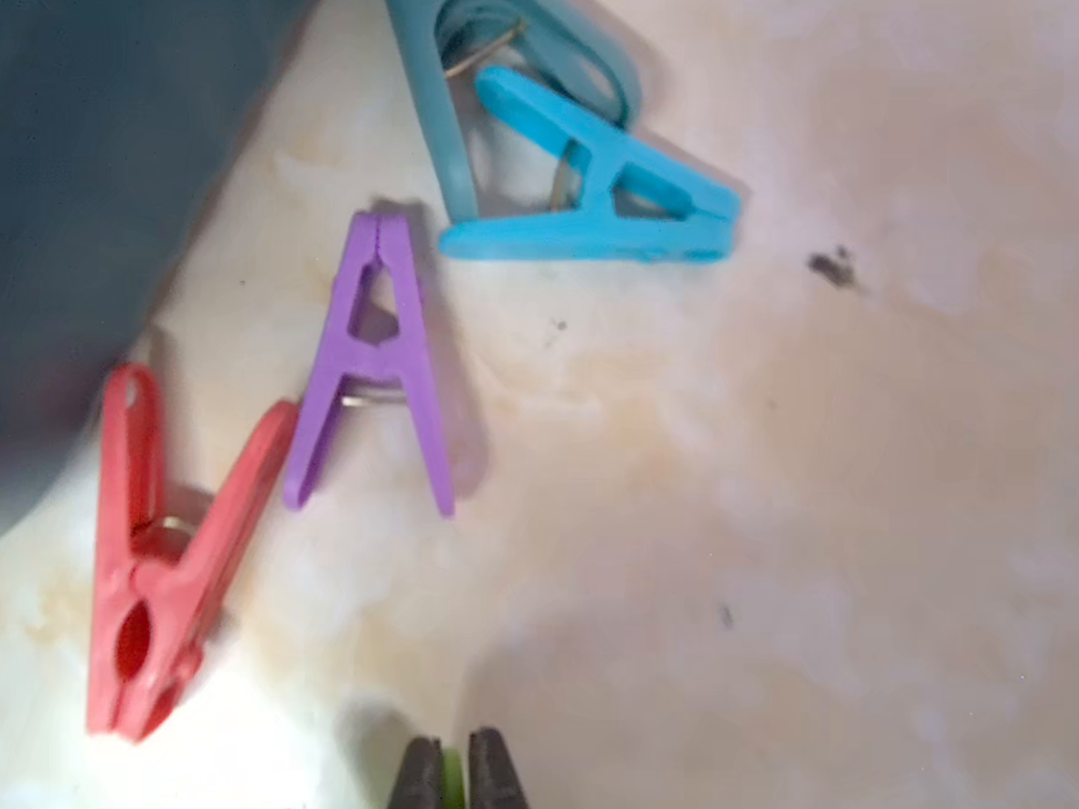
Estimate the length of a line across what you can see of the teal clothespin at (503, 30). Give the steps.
Real size ~ 2.9 cm
Edge pixels: (403, 61), (577, 9)
Apparent size = sqrt((577 - 403)**2 + (61 - 9)**2) = 182 px
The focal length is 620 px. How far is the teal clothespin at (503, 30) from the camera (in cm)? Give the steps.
Depth = focal length * real size / apparent size = 620 * 2.9 / 182 = 9.9 cm
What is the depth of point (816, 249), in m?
0.108
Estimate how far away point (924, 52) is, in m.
0.109
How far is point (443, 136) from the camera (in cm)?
10.0
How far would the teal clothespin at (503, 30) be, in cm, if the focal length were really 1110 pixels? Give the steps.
Depth = focal length * real size / apparent size = 1110 * 2.9 / 182 = 17.7 cm
